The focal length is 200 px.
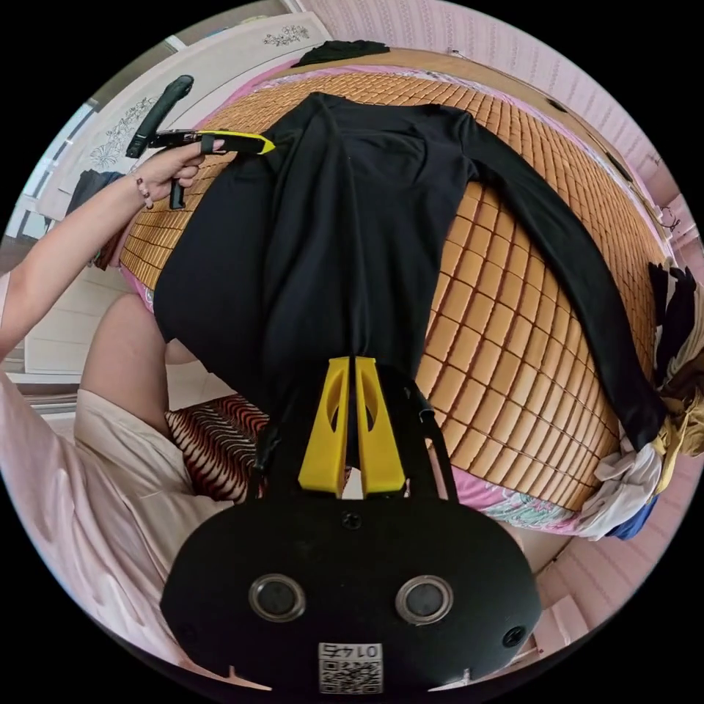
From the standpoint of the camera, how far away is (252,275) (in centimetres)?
19.8

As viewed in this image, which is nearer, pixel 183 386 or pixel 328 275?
pixel 328 275

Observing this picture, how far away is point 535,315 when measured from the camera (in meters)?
0.159

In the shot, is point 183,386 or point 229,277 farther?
point 183,386

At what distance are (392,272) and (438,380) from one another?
0.106 meters

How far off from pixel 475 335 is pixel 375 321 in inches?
3.72

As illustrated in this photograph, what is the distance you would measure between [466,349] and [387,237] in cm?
12.8

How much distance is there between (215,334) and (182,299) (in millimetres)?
92

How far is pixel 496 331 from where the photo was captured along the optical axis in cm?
16.6

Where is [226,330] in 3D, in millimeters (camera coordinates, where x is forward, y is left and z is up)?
(213, 147, 35)

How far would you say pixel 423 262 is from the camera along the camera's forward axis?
0.174 metres

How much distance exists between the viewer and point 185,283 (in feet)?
0.723

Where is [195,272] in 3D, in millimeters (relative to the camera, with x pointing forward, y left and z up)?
(216, 215, 119)

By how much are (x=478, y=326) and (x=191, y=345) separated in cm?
36.0

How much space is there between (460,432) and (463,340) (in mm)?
84

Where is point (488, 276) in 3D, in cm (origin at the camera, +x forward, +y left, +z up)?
(16.9, -13.4, 8.3)

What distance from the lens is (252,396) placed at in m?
0.228

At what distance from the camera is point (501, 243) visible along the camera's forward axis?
0.546 ft

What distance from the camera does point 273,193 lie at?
0.189 metres

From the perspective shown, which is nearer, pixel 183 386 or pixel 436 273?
pixel 436 273

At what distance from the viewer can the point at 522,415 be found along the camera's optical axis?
0.515 feet
